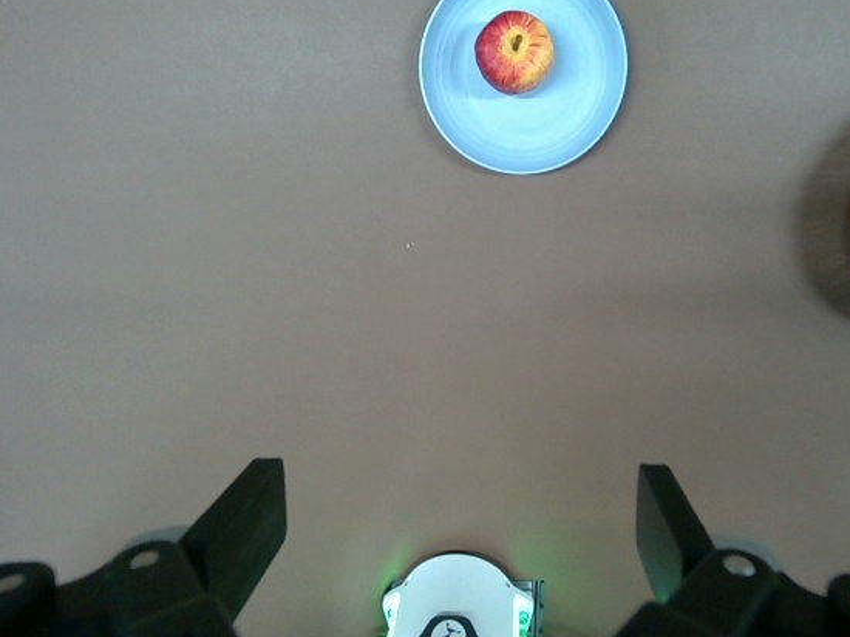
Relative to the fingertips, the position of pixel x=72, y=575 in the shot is lower.
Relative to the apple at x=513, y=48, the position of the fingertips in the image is lower.
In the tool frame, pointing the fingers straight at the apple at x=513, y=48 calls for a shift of 2.2 cm to the right and 22.7 cm up.
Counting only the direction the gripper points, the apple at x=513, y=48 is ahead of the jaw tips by 38.7 cm.
